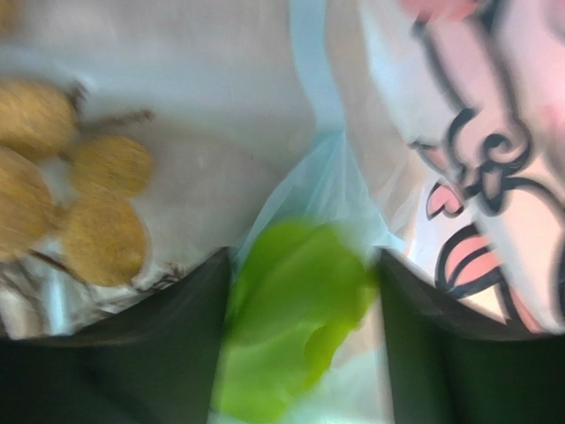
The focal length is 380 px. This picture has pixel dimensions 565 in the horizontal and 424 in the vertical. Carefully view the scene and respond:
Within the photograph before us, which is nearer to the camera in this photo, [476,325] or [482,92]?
[476,325]

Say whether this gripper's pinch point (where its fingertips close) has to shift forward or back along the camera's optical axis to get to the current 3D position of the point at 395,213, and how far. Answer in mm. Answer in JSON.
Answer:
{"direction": "forward", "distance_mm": 32}

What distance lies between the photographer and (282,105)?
13.4 centimetres

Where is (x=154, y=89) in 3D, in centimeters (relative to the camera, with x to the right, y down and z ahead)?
(-3.9, -3.7, 11.6)

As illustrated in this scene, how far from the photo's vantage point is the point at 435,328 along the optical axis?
71 millimetres

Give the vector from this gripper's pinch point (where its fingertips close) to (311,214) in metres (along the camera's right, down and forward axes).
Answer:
(0.005, -0.016, 0.005)

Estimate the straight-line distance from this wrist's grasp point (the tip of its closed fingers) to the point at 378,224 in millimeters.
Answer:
46

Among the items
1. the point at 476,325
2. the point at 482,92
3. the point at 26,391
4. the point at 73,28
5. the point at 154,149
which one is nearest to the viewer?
the point at 26,391

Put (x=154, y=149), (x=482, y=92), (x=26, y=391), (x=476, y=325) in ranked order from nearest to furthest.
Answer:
(x=26, y=391) < (x=476, y=325) < (x=154, y=149) < (x=482, y=92)

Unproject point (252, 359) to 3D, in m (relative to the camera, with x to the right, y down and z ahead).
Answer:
(-0.011, 0.053, 0.137)

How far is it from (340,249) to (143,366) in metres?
0.081

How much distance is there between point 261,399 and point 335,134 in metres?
0.104

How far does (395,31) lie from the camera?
0.133 metres

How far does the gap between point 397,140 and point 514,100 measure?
63 millimetres

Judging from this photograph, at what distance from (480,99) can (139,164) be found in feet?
0.473

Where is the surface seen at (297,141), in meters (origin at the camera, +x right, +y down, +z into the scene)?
(0.006, -0.027, 0.144)

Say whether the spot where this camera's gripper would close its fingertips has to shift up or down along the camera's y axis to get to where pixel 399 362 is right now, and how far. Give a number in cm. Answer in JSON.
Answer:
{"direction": "down", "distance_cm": 2.2}

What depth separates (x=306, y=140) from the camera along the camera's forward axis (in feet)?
0.478

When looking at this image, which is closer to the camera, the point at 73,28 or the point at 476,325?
the point at 476,325

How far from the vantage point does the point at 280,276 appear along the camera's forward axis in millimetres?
132

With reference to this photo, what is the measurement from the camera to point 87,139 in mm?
118

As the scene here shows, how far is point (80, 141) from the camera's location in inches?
4.63

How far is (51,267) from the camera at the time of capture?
146 millimetres

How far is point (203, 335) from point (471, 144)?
149mm

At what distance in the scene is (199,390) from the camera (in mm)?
100

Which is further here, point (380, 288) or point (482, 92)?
point (482, 92)
